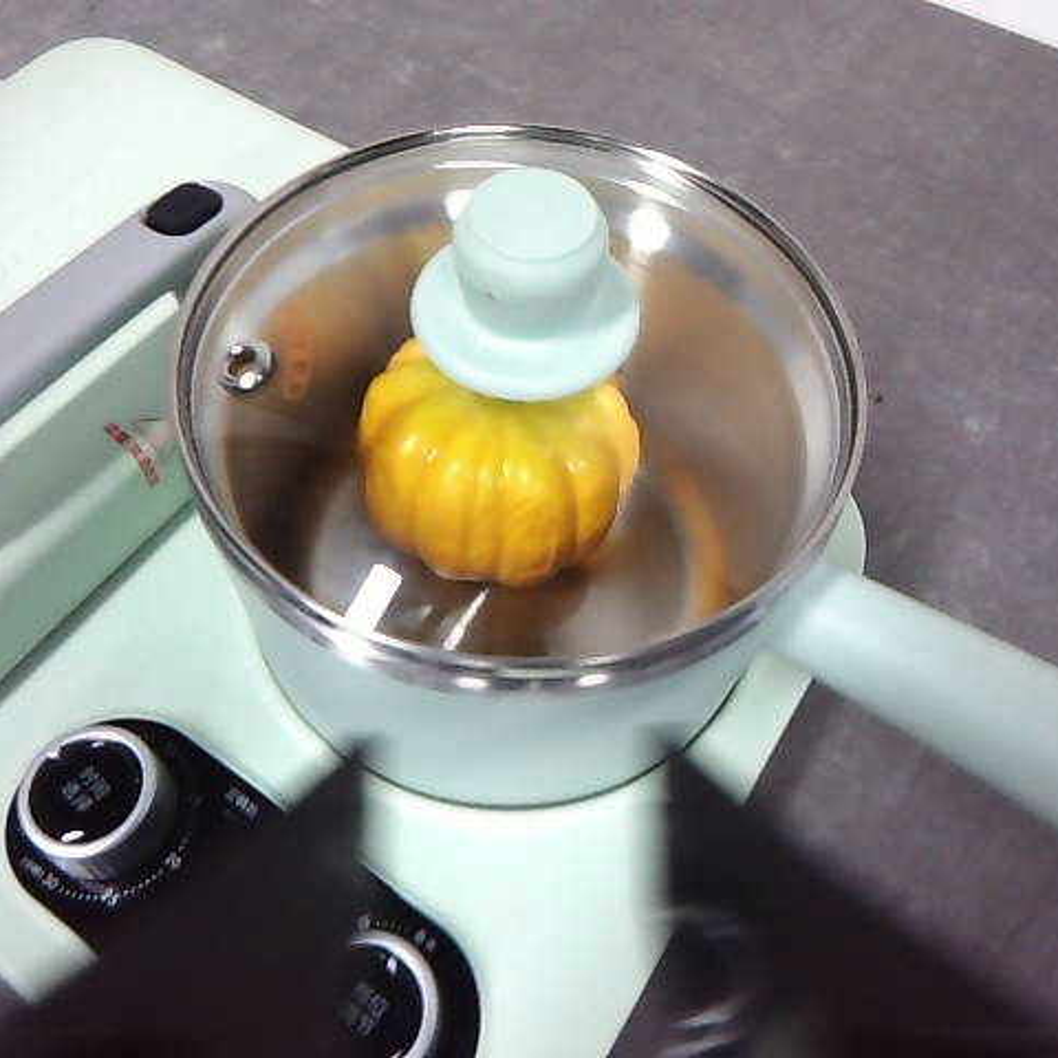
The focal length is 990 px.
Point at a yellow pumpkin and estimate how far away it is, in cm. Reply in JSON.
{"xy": [499, 490], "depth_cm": 26.4}
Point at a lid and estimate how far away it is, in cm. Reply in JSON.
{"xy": [739, 375], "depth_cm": 25.9}
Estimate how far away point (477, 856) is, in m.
0.258
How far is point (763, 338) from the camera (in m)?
0.251
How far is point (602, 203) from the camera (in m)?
0.263
